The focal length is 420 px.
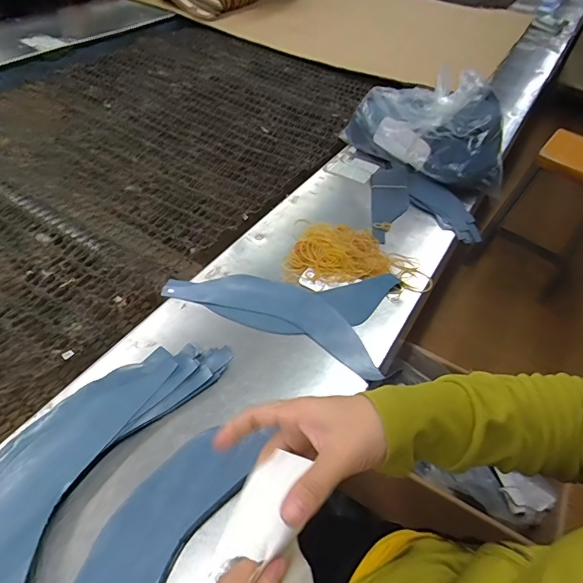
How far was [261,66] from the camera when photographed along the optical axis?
1.10 meters

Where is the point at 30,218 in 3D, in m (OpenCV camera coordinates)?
(-0.401, -0.111, 0.644)

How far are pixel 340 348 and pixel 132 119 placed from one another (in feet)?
2.27

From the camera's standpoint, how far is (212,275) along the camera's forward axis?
56.2cm

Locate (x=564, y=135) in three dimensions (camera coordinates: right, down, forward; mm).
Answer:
(993, -567, 1531)

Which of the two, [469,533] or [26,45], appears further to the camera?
[26,45]

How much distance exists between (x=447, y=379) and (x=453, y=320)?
1.73 m

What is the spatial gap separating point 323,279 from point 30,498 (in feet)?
1.26

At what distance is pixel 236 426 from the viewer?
0.32 meters

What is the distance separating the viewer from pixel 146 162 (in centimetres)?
78.7

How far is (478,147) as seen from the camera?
68.7 cm

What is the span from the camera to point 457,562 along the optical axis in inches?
14.63

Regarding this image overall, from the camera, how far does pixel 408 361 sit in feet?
3.56

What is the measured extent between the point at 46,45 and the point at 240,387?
104.1 cm

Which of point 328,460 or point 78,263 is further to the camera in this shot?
point 78,263

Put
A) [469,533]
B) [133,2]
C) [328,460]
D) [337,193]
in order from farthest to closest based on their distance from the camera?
[133,2] > [469,533] > [337,193] > [328,460]

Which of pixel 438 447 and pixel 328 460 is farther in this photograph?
pixel 438 447

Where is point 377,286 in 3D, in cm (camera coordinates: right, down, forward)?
(11.4, -0.7, 55.6)

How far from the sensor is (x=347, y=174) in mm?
759

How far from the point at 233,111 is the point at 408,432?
861 millimetres

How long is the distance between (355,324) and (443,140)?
14.03 inches

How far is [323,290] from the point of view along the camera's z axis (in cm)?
55.4

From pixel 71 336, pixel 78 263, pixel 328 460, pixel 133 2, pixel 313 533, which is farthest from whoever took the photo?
pixel 133 2
